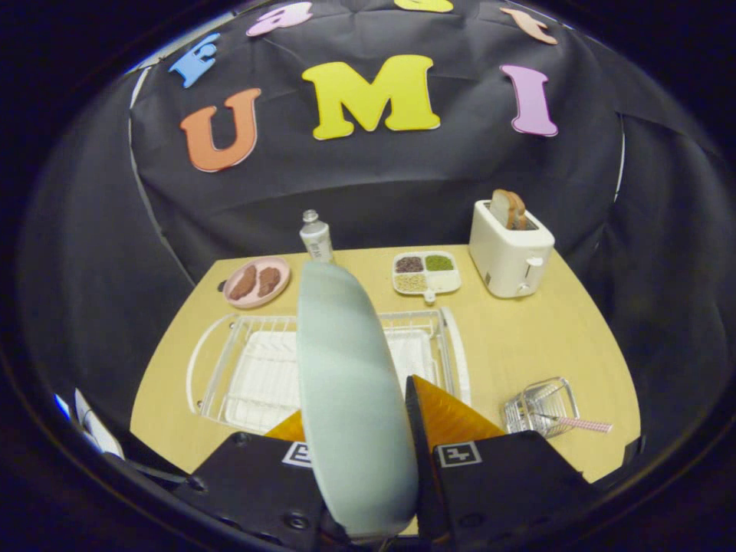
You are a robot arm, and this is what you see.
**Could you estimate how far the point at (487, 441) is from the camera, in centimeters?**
Close to 5.9 centimeters.

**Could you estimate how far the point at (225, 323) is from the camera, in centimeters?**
Close to 57.3 centimeters.

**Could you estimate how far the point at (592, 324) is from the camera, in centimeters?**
Close to 35.6 centimeters.

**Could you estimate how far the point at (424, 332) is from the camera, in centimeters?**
Close to 45.7 centimeters.

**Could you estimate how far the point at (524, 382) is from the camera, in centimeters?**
Close to 31.8 centimeters.

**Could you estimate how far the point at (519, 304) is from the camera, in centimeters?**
Close to 46.1 centimeters.

